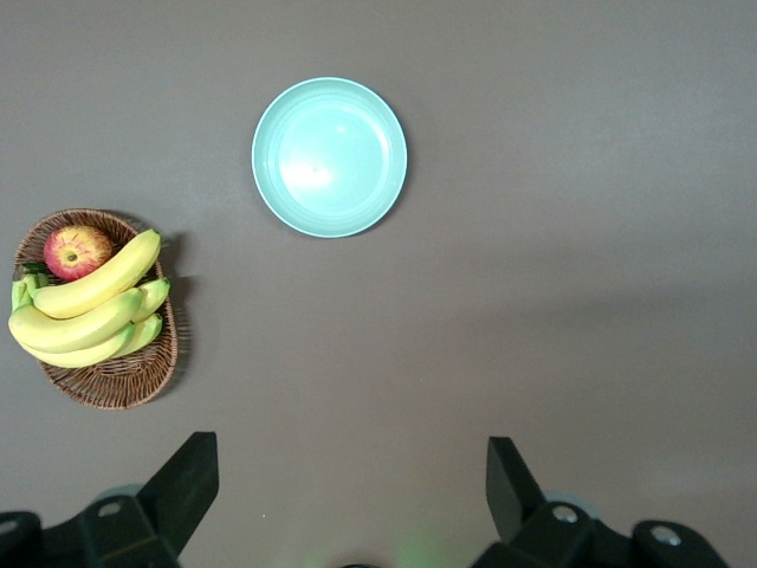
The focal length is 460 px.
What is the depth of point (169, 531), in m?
0.12
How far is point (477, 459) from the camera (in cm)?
67.9
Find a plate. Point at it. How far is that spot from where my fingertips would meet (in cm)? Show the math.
Where the fingertips would meet: pixel (353, 462), depth: about 16.4 cm
Plate: pixel (329, 148), depth: about 60.0 cm
Forward = object depth - fingertip depth = 60.0 - 16.4 = 43.6 cm
Right of the fingertips: about -5.9 cm
Down from the fingertips: about -24.6 cm
Distance = sqrt(forward^2 + right^2 + down^2) = sqrt(43.6^2 + (-5.9)^2 + (-24.6)^2) = 50.4 cm
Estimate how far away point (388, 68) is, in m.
0.59
